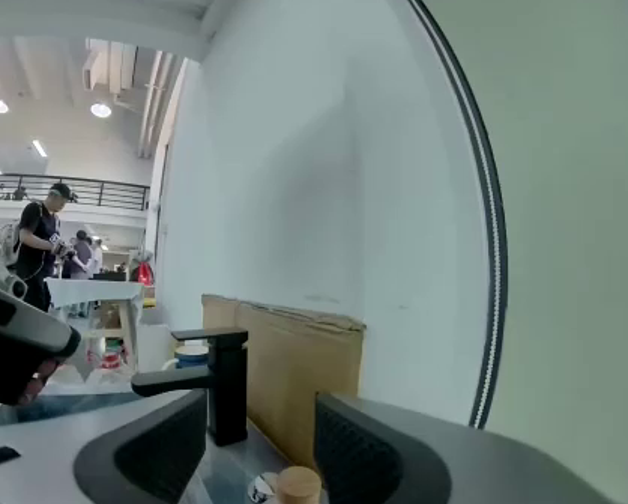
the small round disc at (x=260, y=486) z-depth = 17.1 cm
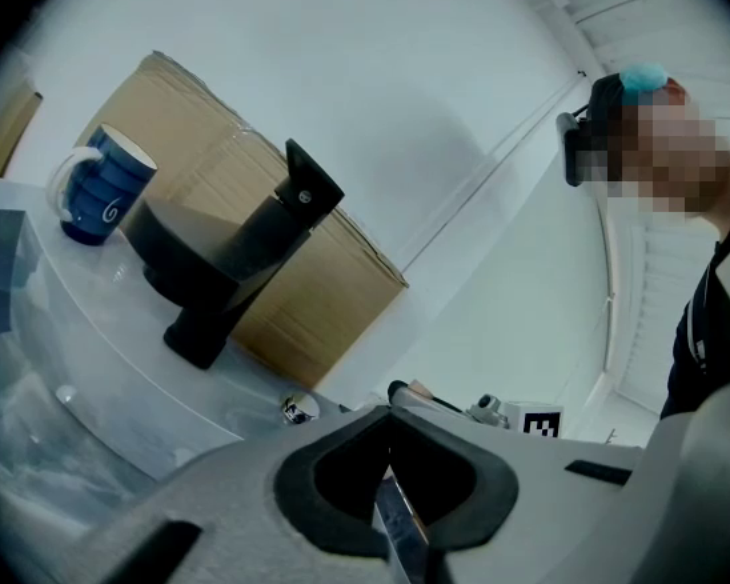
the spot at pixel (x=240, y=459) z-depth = 5.1 cm
